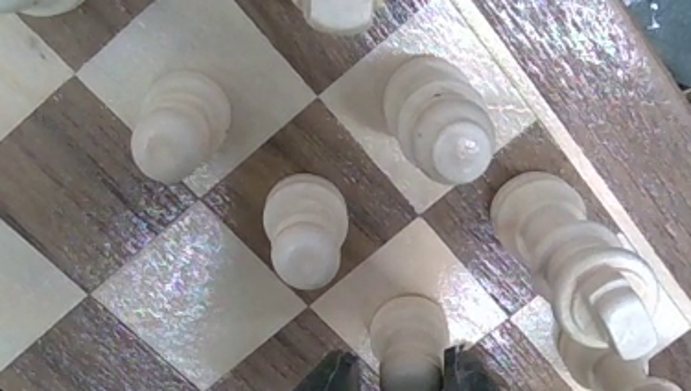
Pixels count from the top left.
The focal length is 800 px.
The 3D distance between pixel column 133, row 78 and pixel column 533, row 118 comes to 74 millimeters.
Measured in 3D, the distance from pixel column 11, row 319 to pixel column 376, row 207 is 75 millimeters.
In this image, the depth of pixel column 341, row 131 is roughly 154 millimeters.
By my estimate, pixel column 376, row 207 is 159 millimeters from the camera.
